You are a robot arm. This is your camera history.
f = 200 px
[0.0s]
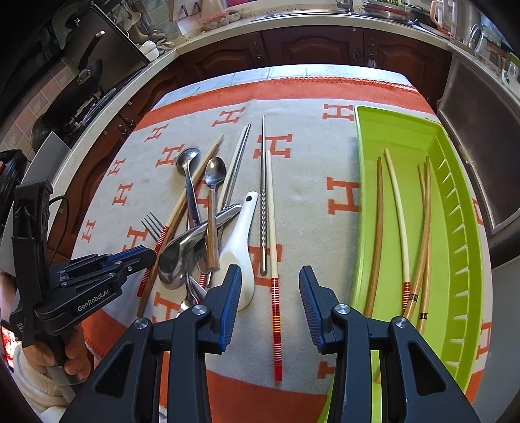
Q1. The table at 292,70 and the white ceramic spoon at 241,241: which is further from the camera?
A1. The table

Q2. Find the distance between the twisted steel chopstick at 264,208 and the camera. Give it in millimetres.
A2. 227 millimetres

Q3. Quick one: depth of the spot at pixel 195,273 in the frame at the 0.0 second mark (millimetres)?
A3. 209 millimetres

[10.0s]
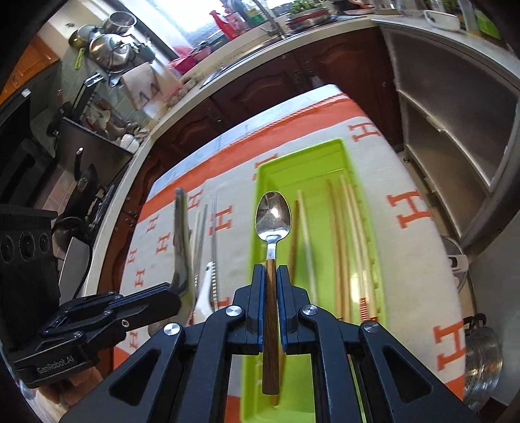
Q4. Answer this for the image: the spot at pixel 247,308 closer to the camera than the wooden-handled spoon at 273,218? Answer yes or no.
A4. Yes

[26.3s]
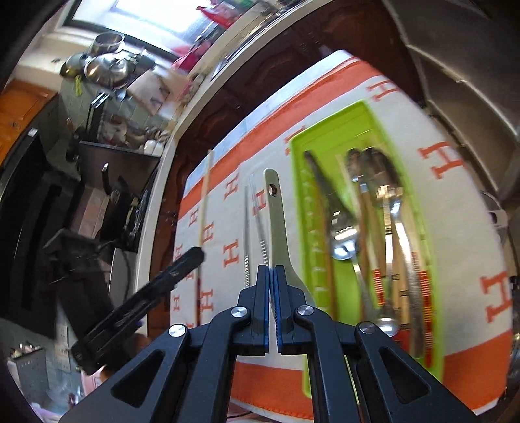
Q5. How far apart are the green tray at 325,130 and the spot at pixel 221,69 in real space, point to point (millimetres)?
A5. 831 millimetres

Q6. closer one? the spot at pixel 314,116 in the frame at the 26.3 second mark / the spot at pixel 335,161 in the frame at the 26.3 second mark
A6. The spot at pixel 335,161 in the frame at the 26.3 second mark

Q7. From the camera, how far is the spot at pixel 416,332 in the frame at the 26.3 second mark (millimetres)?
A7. 135 millimetres

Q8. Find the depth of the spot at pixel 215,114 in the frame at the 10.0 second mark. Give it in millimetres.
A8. 851 millimetres

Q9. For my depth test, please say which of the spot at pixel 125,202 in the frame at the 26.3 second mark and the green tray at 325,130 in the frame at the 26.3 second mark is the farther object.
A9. The spot at pixel 125,202 in the frame at the 26.3 second mark

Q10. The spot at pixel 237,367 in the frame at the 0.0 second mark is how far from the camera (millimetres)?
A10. 158 millimetres

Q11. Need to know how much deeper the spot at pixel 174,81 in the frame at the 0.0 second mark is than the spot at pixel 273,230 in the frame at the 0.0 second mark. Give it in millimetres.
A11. 466 millimetres

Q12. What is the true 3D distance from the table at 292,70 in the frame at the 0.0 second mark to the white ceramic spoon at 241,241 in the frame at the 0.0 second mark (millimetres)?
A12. 455 millimetres

